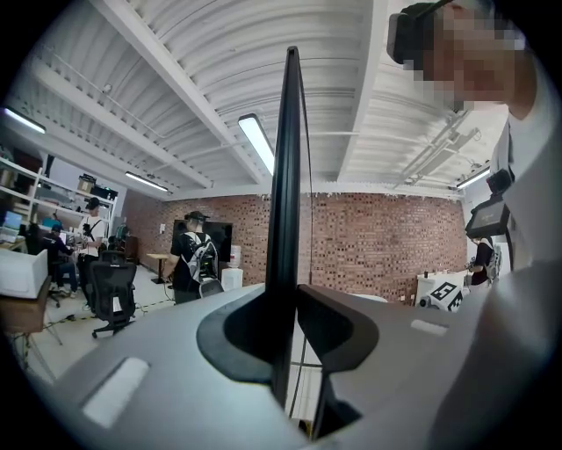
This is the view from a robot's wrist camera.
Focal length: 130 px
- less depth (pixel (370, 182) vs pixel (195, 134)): Pixel (195, 134)
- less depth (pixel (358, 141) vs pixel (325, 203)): Pixel (358, 141)
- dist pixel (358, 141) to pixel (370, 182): 1.05 metres
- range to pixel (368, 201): 2.32 metres
